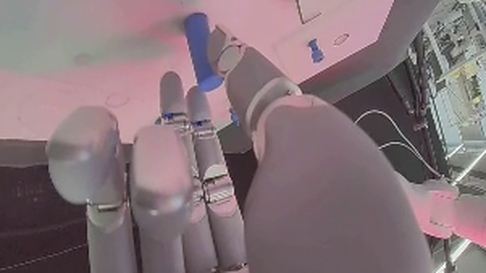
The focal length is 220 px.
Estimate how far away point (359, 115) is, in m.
0.724
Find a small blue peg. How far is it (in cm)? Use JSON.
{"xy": [201, 50], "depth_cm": 13.0}
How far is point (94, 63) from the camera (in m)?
0.136
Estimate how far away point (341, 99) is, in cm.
73.5
